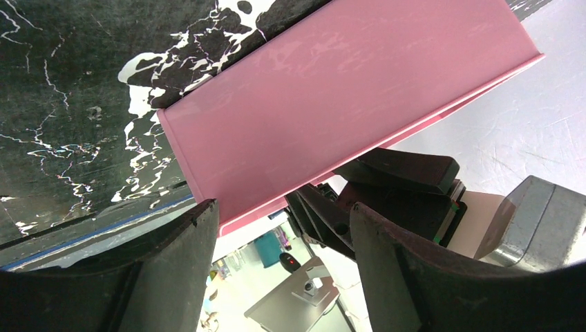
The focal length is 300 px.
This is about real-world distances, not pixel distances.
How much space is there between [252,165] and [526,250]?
127 mm

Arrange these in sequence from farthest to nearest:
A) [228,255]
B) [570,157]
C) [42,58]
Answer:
1. [228,255]
2. [570,157]
3. [42,58]

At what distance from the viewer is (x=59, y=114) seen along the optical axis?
0.123 m

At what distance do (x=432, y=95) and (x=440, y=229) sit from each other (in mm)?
82

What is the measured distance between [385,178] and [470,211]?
5.4 centimetres

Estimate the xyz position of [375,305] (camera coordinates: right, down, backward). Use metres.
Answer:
(0.031, 0.048, -0.105)

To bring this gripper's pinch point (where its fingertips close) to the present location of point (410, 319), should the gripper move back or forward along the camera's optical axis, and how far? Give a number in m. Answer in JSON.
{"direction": "back", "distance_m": 0.074}

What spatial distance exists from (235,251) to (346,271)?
93.98 inches

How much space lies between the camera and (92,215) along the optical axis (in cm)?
28.1

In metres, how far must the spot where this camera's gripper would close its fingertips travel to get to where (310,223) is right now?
0.080

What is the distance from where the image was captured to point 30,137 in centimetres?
12.8

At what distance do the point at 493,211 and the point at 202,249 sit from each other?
6.15 inches

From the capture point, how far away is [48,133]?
0.132 metres

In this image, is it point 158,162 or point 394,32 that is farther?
point 158,162

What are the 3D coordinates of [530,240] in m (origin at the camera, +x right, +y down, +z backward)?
(0.103, 0.030, -0.125)

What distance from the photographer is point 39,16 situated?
0.269 ft

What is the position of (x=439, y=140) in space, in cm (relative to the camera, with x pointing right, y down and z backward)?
(30.3, -5.6, -59.3)

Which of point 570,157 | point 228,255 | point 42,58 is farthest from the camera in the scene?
point 228,255

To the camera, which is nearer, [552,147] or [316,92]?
[316,92]

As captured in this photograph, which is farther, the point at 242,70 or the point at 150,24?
the point at 242,70

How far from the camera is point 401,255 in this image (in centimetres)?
8.2

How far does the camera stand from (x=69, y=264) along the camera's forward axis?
410mm

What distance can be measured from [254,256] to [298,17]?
2.757 metres

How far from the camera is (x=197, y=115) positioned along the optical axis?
157 mm

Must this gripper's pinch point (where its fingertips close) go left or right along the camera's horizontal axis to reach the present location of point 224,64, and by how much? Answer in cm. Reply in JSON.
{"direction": "left", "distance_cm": 3.0}

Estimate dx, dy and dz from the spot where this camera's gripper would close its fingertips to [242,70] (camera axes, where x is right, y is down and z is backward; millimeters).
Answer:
(-21, -68, -4)

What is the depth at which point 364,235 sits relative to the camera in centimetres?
12.0
